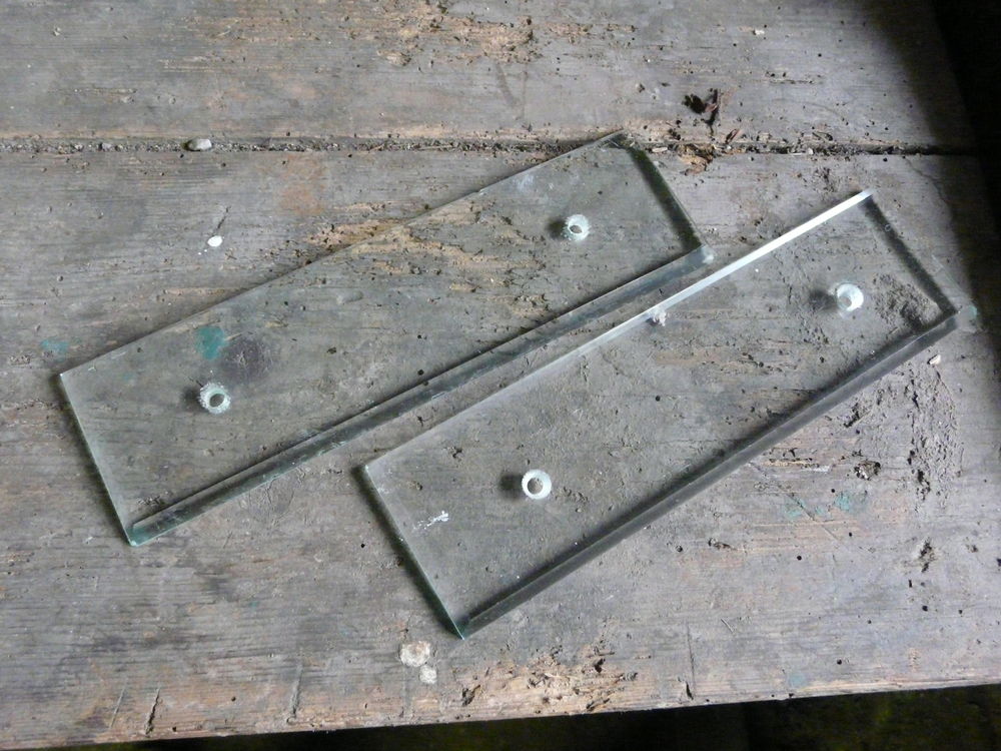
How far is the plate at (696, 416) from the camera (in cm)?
38.0
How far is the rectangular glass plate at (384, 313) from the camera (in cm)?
38.4
